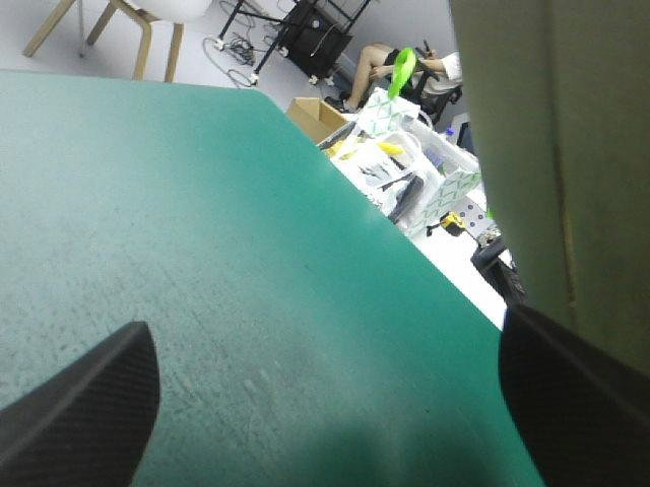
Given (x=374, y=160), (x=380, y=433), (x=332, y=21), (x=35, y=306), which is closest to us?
(x=35, y=306)

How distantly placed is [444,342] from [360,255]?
0.541ft

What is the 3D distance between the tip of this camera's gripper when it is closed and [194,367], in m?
0.320

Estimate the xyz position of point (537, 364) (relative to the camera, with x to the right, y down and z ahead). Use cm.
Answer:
(4.3, 2.9, 10.1)

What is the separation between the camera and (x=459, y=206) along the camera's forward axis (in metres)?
1.440

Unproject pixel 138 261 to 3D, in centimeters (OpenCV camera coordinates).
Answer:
(-16.4, 3.9, 45.5)

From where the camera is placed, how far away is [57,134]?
513 millimetres

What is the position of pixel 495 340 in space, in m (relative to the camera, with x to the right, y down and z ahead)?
(0.272, 0.191, 0.788)

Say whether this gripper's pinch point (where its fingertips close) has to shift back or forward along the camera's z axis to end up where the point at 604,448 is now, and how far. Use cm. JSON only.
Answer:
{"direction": "back", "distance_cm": 4.0}

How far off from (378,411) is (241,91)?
1.980 ft

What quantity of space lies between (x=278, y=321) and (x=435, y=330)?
276 millimetres

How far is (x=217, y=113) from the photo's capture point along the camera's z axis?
77.1 centimetres

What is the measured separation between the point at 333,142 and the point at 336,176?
223mm

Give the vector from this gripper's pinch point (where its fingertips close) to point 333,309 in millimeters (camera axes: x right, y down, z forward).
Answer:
(13, 75, 463)

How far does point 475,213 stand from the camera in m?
1.435

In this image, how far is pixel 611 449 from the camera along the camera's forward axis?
0.078m

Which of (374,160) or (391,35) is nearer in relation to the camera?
(374,160)

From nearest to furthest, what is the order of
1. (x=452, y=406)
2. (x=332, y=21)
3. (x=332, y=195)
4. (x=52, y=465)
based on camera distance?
(x=52, y=465), (x=452, y=406), (x=332, y=195), (x=332, y=21)

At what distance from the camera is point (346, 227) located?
0.757 metres

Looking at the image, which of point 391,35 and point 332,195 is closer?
point 332,195

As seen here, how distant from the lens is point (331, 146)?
1.074 m

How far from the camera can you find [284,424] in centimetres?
42.3

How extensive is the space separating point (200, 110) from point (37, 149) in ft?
0.971

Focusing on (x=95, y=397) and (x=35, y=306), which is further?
(x=35, y=306)

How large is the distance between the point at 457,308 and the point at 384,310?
0.193 m

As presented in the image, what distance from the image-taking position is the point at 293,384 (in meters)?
0.461

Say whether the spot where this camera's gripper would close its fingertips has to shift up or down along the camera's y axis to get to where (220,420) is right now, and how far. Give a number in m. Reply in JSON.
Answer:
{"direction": "down", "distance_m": 0.124}
